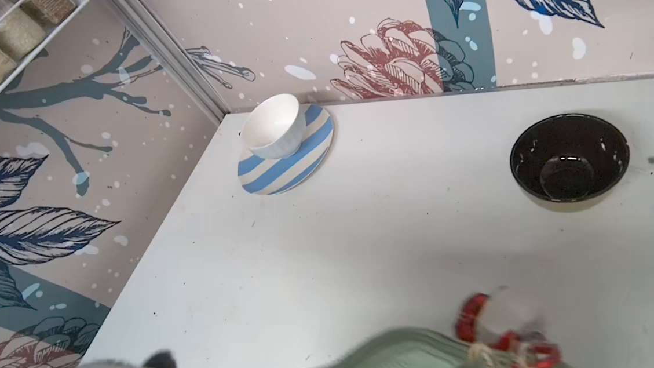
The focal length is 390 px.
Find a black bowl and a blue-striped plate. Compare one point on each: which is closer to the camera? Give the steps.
Black bowl: at (570, 156), depth ≈ 45.1 cm
Blue-striped plate: at (266, 175), depth ≈ 70.5 cm
Comparison: 45.1 < 70.5
Closer to the camera: black bowl
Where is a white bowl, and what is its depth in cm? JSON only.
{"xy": [285, 127], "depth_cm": 70.7}
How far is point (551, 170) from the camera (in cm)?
45.5
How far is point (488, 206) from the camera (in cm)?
49.4
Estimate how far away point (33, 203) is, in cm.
65.3
